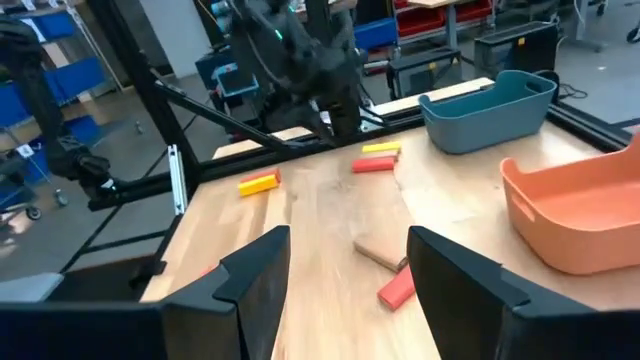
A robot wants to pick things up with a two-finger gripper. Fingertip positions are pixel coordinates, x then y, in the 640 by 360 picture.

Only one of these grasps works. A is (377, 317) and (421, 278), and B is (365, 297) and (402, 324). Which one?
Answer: A

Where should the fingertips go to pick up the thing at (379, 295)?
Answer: [[385, 281], [415, 305]]

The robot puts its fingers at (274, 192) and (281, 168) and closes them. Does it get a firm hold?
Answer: Yes

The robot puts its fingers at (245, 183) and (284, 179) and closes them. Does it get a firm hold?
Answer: Yes

